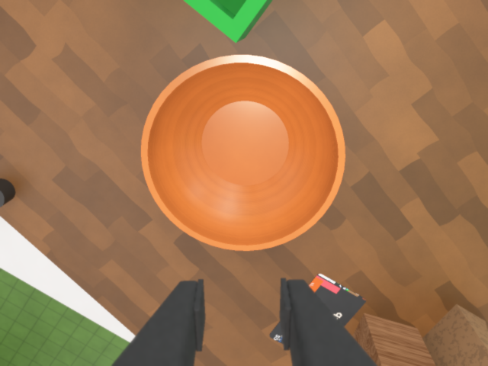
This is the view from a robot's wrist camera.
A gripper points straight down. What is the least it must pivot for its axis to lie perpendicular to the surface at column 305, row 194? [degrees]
53

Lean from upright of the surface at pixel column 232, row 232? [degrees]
24

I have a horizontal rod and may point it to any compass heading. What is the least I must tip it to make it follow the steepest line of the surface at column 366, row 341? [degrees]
90

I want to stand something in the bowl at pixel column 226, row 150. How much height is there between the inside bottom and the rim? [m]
0.044

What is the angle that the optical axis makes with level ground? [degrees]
69

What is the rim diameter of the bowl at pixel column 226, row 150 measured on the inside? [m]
0.135

